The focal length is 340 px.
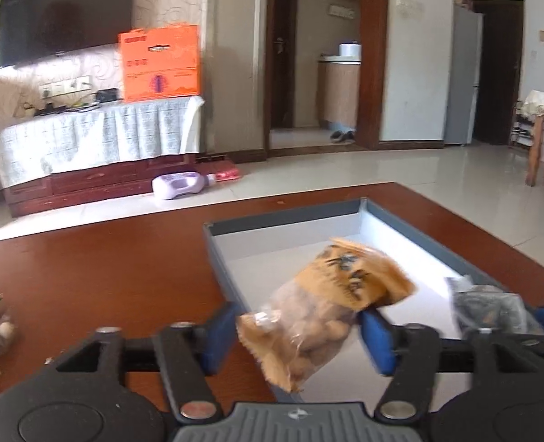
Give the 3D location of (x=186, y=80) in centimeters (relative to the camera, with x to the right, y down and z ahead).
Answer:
(-45.0, -72.1, 159.9)

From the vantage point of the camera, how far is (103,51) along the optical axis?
5.636ft

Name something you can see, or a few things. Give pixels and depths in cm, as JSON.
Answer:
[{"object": "tray", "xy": [281, 223], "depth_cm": 32.7}, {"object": "peanut packet", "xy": [327, 309], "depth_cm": 13.2}]

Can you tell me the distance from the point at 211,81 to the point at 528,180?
2.425 meters

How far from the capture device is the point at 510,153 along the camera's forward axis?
3055 millimetres

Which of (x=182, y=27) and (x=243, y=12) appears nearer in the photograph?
(x=182, y=27)

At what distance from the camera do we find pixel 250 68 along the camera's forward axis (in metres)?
2.063

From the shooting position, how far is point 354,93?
9.648 feet

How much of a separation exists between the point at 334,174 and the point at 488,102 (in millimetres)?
3168

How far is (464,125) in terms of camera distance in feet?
9.901

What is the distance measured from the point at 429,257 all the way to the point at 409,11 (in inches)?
112.42

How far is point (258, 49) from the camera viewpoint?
202.6 cm

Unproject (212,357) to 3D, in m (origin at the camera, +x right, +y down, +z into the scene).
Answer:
(-0.020, 0.043, 0.101)

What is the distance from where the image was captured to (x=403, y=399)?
0.193 feet

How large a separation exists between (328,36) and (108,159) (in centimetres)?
286.1

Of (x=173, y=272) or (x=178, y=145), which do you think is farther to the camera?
(x=178, y=145)

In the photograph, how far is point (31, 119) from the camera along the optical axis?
146.5cm

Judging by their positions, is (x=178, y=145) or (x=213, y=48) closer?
(x=178, y=145)
